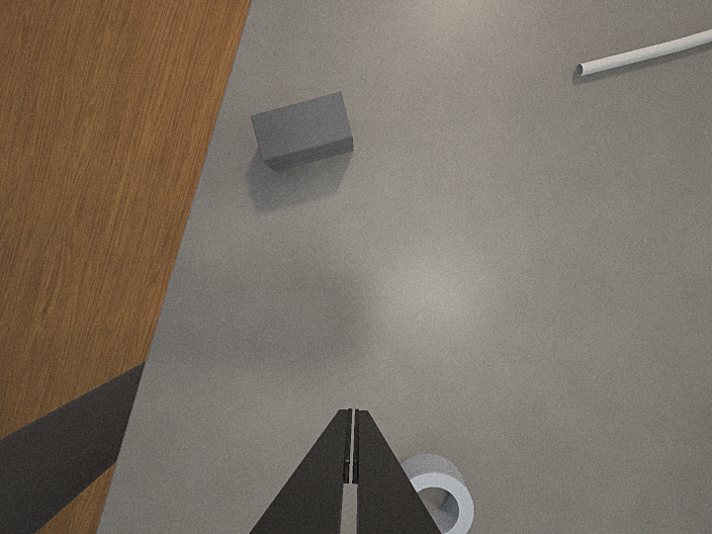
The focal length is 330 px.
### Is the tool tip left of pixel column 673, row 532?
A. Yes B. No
A.

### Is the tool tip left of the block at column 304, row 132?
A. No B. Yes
A.

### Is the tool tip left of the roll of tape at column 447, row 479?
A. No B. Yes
B.

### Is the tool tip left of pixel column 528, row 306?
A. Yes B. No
A.

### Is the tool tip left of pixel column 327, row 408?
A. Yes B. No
B.

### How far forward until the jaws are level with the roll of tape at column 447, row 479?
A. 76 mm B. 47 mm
A.

